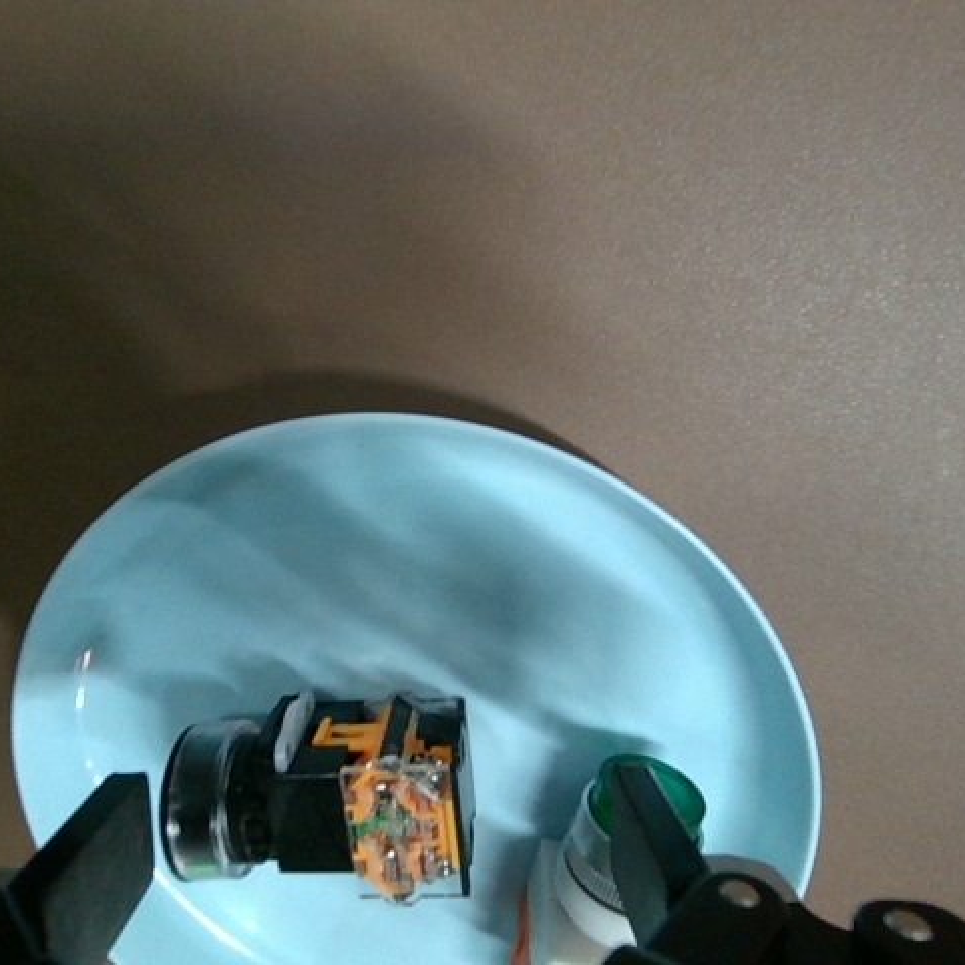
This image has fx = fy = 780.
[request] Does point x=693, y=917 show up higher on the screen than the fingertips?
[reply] no
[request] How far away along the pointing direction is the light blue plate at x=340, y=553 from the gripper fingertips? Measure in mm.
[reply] 15 mm
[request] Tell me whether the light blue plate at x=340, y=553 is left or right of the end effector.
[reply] left
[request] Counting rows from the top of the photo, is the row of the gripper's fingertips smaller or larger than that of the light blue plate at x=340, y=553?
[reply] larger
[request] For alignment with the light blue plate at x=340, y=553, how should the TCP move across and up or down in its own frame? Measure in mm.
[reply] left: 11 mm; up: 47 mm
